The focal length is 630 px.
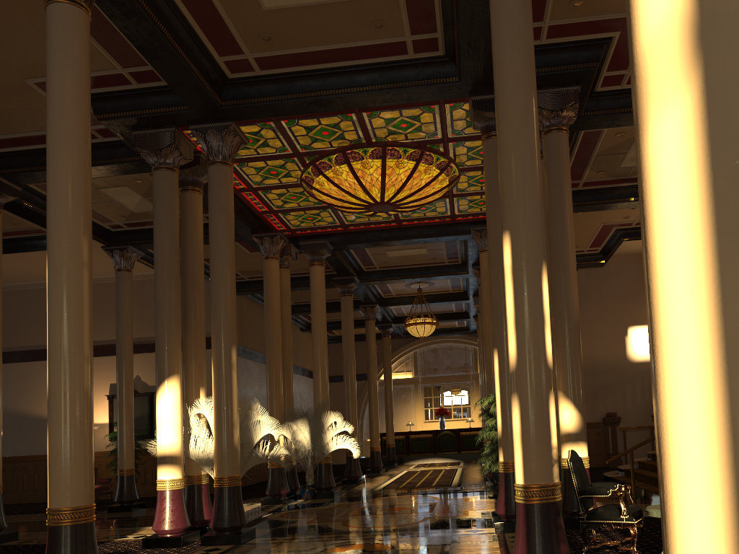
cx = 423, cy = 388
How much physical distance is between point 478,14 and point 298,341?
2032 cm

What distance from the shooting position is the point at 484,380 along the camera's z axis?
17465 mm

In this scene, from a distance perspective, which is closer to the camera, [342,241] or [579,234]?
[342,241]

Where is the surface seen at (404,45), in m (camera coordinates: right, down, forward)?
(-0.24, -4.29, 7.83)

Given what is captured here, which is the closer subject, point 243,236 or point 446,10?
point 446,10

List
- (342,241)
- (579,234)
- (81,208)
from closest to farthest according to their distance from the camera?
(81,208), (342,241), (579,234)

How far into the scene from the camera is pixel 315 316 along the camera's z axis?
47.3 feet

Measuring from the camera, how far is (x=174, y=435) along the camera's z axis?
345 inches

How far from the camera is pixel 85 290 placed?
5459 mm

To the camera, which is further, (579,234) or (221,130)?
(579,234)

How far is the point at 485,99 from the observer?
27.9ft

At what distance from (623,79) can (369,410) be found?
1461cm

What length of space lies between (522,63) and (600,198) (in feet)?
28.3

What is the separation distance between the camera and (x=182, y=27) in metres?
7.17

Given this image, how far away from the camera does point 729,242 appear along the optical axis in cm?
91

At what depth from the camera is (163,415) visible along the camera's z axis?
28.7ft

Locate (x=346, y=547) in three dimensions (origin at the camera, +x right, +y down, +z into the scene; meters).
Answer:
(-0.87, 1.97, 7.80)

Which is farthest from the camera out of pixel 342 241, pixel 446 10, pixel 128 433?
pixel 342 241

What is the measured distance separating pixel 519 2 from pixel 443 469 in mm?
17412

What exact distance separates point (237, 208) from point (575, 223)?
312 inches

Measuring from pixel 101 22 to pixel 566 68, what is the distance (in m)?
5.58

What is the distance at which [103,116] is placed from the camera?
861cm

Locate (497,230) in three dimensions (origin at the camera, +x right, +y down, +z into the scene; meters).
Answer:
(1.04, -2.15, 8.50)
